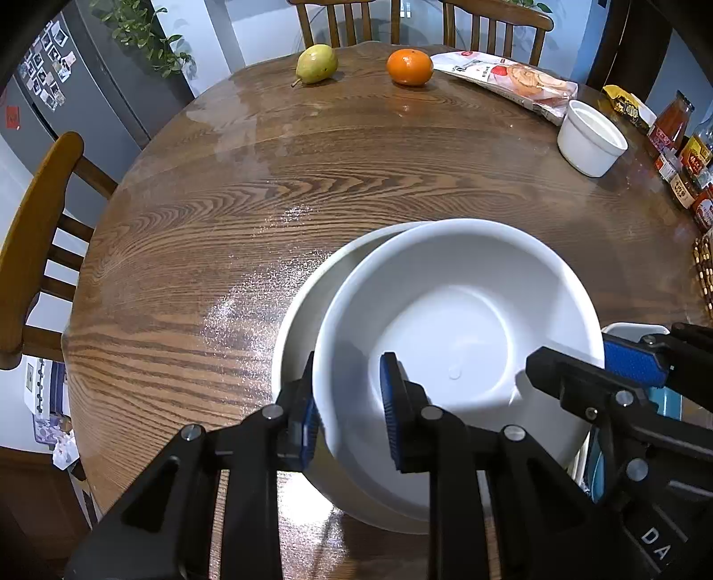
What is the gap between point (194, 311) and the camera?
18.3cm

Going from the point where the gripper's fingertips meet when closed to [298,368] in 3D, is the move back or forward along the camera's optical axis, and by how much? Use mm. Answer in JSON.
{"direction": "back", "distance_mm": 20}

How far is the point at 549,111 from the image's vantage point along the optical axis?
0.724 feet

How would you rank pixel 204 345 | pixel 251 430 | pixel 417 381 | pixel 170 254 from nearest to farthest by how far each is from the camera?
pixel 251 430 → pixel 417 381 → pixel 204 345 → pixel 170 254

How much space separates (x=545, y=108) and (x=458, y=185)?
0.675 feet

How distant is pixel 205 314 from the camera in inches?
7.14

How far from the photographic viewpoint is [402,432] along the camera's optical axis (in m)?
0.073

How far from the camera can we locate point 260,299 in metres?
0.183

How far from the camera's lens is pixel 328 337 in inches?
3.70

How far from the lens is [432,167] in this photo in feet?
0.717

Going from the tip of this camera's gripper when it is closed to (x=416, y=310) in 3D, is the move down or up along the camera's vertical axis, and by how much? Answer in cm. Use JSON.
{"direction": "up", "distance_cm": 2.6}

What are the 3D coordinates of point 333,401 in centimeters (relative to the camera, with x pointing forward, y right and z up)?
(9.0, -0.9, -3.8)

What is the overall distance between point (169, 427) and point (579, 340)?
255mm

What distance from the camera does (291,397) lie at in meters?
0.089

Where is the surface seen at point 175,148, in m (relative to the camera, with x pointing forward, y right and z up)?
(0.282, -0.258, 0.202)

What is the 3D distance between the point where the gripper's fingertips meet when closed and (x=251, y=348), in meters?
0.081

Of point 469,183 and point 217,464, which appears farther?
point 469,183

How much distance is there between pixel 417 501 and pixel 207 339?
0.550 feet

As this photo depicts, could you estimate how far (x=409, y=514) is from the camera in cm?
7.6

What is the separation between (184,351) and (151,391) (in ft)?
0.162

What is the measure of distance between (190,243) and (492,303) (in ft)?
0.782

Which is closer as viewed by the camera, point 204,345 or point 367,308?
point 367,308

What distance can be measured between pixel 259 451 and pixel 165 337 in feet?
0.564

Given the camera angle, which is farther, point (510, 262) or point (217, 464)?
point (510, 262)

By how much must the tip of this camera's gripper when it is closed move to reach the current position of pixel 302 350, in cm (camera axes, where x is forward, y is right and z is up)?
(-1.6, -2.4, 1.0)

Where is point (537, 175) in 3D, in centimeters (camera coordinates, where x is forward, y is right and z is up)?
(21.2, 18.0, 11.6)

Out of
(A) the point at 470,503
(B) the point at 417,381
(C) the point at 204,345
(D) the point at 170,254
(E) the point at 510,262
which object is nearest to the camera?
(A) the point at 470,503
